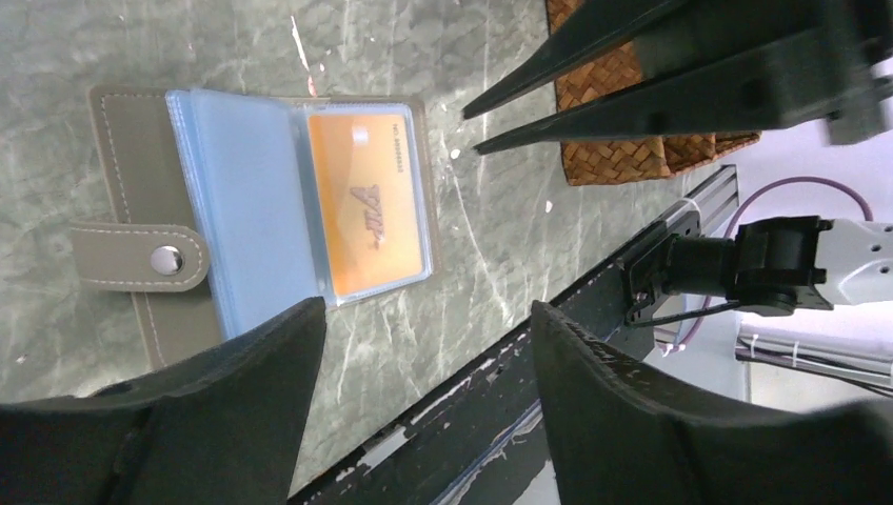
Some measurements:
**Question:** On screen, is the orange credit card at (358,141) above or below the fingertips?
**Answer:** above

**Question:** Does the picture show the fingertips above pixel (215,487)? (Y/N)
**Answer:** Y

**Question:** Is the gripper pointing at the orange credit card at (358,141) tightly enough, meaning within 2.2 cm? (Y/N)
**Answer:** N

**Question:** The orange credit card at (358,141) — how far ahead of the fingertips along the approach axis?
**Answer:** approx. 10.3 cm

